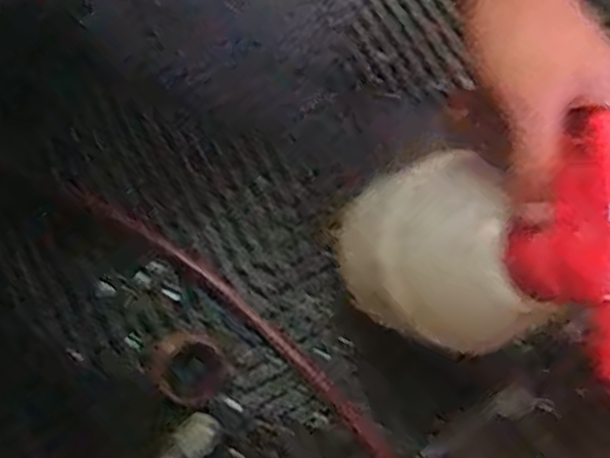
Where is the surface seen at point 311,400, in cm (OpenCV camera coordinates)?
(0.4, 12.1, 54.9)

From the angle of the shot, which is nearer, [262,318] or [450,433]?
[450,433]

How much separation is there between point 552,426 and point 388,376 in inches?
4.92

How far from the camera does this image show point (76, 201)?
0.56 metres

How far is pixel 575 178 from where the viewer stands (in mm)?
340

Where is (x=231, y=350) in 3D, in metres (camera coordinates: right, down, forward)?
(-0.053, 0.087, 0.554)

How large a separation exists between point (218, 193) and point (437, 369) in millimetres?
207

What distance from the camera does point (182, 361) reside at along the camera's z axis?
547mm

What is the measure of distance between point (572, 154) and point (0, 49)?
408 mm

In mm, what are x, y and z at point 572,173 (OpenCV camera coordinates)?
(115, -24, 341)

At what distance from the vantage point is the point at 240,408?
1.789 ft

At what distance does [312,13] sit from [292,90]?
0.07 m

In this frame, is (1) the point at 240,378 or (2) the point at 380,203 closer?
(2) the point at 380,203

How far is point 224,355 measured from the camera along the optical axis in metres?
0.55

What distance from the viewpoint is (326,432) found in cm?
54.3

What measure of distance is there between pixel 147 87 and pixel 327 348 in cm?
23.8

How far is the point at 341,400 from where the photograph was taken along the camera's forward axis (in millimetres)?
547

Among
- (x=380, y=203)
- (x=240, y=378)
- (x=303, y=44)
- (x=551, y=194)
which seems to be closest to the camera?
(x=551, y=194)

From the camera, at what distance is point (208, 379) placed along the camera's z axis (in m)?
0.55

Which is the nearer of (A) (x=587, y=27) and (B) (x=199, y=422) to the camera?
(A) (x=587, y=27)

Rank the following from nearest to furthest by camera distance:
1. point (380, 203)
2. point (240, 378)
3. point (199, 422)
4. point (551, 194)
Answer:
point (551, 194) < point (380, 203) < point (199, 422) < point (240, 378)

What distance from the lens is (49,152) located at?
56.2 centimetres

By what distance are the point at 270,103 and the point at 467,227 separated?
244 millimetres
